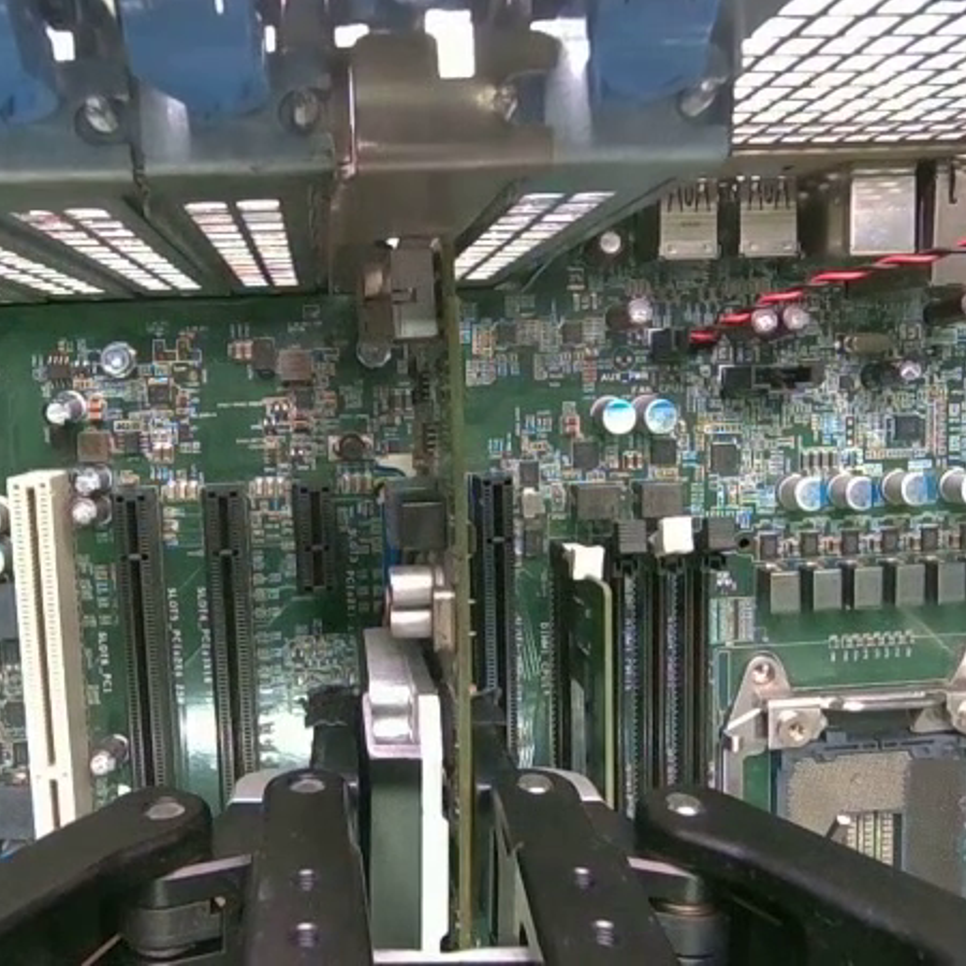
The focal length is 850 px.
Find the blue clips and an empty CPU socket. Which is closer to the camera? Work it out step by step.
Blue clips: at (192, 22), depth ~ 7.2 cm
Empty CPU socket: at (881, 763), depth ~ 20.9 cm
Compare the depths: 7.2 < 20.9
Closer: blue clips
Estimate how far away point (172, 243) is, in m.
0.12
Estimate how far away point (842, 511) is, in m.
0.20
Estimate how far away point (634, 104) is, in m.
0.09
